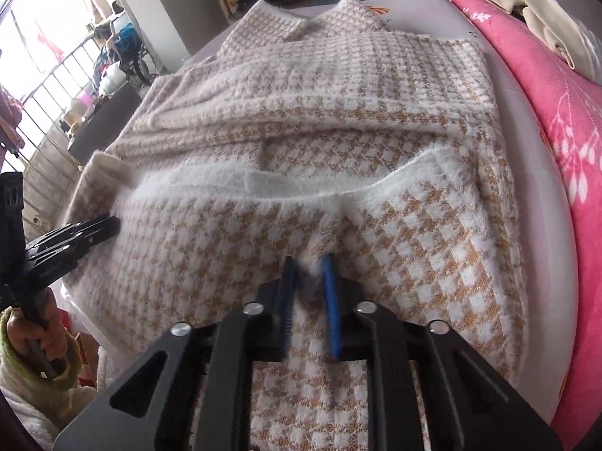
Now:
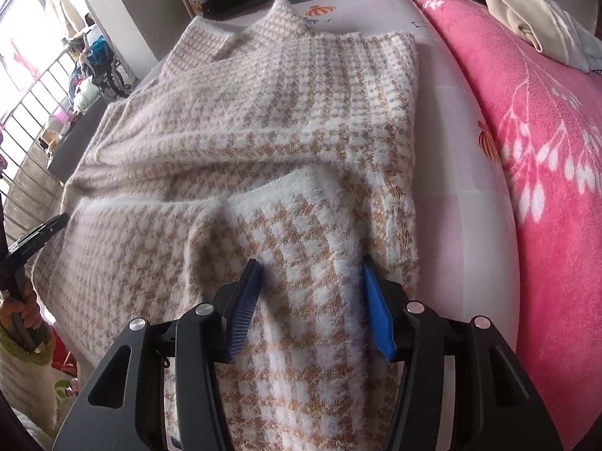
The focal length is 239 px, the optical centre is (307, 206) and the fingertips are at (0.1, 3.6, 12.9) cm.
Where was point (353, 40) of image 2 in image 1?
[430, 41]
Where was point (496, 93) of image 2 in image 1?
[545, 101]
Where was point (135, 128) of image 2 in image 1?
[207, 93]
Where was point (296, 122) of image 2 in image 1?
[407, 101]
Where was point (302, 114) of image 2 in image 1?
[409, 95]
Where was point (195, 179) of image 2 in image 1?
[293, 145]
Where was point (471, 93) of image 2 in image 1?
[526, 99]
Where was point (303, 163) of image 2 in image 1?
[431, 134]
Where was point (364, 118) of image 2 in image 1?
[465, 105]
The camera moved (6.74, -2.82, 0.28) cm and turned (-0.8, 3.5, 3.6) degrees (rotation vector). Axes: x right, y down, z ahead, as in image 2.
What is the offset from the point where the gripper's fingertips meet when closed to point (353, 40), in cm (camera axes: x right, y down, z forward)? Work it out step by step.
Same point in image 1: (430, 41)
Lens distortion: too large to triangulate
Depth ≈ 19.5 cm
Right of the camera ≈ 4.7 cm
Down from the camera ≈ -16.7 cm
Offset = (right, down, depth) − fingertips = (4.7, -16.7, 19.5) − (0.1, 3.6, 12.9) = (4.6, -20.3, 6.6) cm
If I closed now, would that point be between the fingertips? no
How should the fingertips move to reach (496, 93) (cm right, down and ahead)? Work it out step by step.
Same point in image 1: (545, 101)
Lens distortion: too large to triangulate
Depth ≈ 14.6 cm
Right of the camera ≈ 17.1 cm
Down from the camera ≈ -10.2 cm
Offset = (right, down, depth) − fingertips = (17.1, -10.2, 14.6) − (0.1, 3.6, 12.9) = (17.0, -13.8, 1.7) cm
If I closed now, would that point be between the fingertips? no
